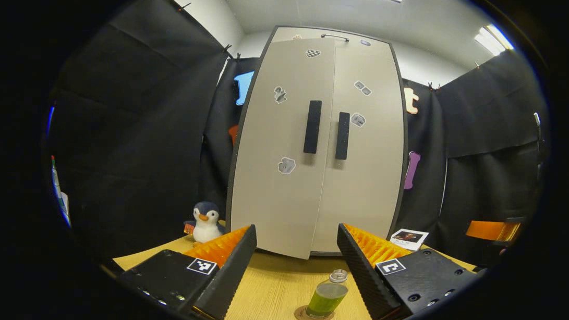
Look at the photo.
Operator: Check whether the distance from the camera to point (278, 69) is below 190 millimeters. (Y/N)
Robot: N
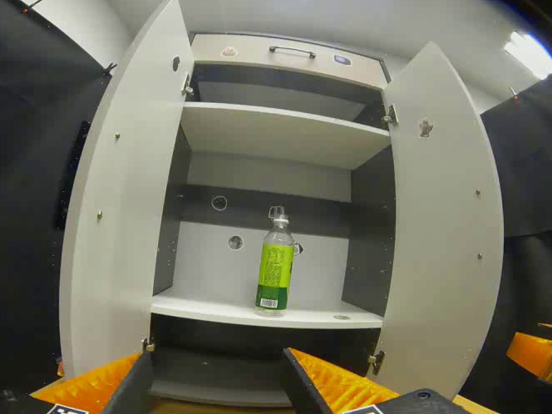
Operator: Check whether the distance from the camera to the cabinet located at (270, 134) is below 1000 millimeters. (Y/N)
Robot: Y
